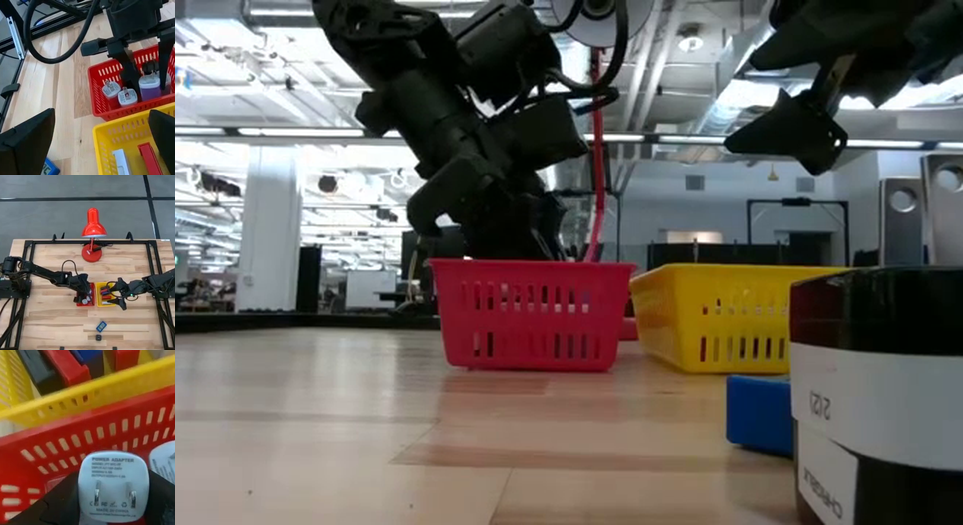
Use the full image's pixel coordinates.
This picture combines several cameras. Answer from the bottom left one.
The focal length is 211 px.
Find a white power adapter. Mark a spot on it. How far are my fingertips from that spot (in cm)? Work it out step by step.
Where the fingertips would meet: pixel (111, 478), depth ≈ 11.0 cm
White power adapter: pixel (114, 485), depth ≈ 8.9 cm
Ahead = object depth - fingertip depth = 8.9 - 11.0 = -2.1 cm
Right of the fingertips ≈ -0.1 cm
Down from the fingertips ≈ -0.1 cm
Distance = sqrt(ahead^2 + right^2 + down^2) = sqrt((-2.1)^2 + (-0.1)^2 + (-0.1)^2) = 2.1 cm
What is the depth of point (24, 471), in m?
0.128
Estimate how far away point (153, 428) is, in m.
0.129
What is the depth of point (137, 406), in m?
0.106
